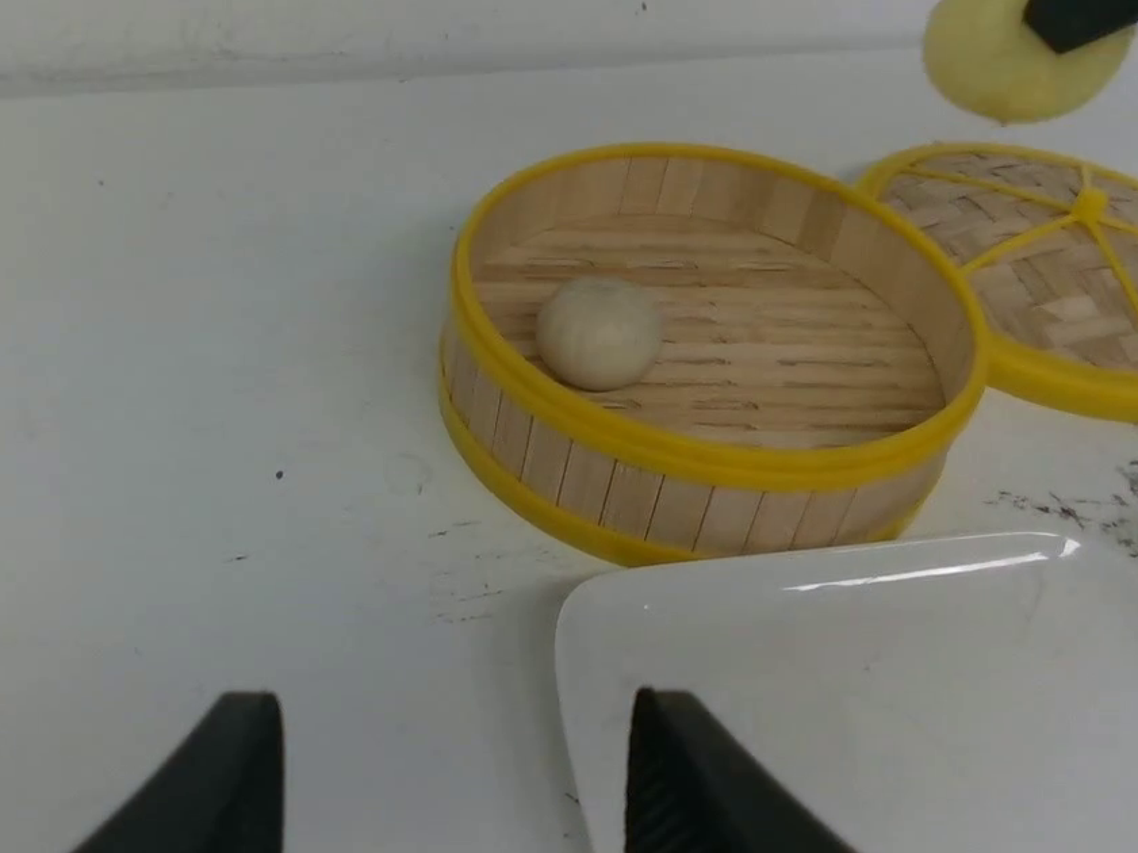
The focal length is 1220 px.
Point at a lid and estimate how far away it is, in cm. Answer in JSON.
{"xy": [1125, 290], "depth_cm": 59.9}
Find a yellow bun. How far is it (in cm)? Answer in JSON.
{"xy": [997, 73], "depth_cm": 41.6}
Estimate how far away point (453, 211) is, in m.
0.655
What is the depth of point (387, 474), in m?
0.513
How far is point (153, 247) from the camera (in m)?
0.612
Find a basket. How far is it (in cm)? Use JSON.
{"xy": [667, 459], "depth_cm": 44.7}
